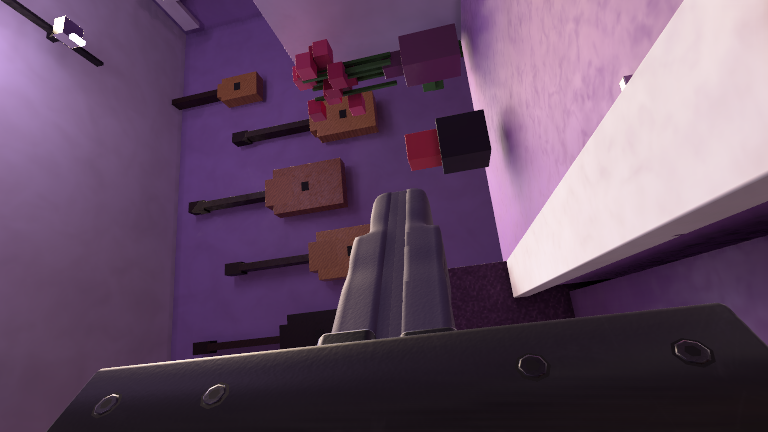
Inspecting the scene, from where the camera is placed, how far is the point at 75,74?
3482mm

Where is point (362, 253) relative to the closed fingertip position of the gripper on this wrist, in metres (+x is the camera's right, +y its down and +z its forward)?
(-0.014, 0.012, -0.038)

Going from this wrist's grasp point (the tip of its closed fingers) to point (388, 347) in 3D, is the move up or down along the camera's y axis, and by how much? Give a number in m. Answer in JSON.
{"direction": "down", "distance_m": 0.023}

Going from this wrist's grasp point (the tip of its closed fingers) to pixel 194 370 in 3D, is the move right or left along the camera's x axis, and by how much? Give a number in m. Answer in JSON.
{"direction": "left", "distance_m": 0.042}

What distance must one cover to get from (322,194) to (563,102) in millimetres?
3564

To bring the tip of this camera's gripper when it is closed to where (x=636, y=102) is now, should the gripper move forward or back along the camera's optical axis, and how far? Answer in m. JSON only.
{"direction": "forward", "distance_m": 0.106}

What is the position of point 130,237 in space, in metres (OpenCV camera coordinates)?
(-2.485, 0.211, 3.798)

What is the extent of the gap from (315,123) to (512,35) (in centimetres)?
366.1

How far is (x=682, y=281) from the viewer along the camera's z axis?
1.600ft

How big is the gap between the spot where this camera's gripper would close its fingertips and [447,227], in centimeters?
373.2

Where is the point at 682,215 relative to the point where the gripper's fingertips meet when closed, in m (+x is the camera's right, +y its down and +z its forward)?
(0.168, 0.001, 0.076)

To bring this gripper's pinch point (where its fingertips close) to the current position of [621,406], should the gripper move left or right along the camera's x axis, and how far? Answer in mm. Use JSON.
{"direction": "right", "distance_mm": 21}

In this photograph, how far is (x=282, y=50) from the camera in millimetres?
4819

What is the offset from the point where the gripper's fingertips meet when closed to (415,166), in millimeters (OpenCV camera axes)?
(82, -140, 953)

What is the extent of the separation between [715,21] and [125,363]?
4.42 meters

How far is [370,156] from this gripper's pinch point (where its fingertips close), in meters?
4.10

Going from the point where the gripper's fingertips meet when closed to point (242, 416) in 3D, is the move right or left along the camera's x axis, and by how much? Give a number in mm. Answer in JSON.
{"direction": "left", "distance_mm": 30}

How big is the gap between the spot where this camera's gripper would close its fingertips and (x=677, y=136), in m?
0.18

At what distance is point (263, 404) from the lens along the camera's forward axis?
0.197 ft

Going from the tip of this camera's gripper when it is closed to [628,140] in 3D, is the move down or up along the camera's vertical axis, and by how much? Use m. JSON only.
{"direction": "up", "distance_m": 0.053}
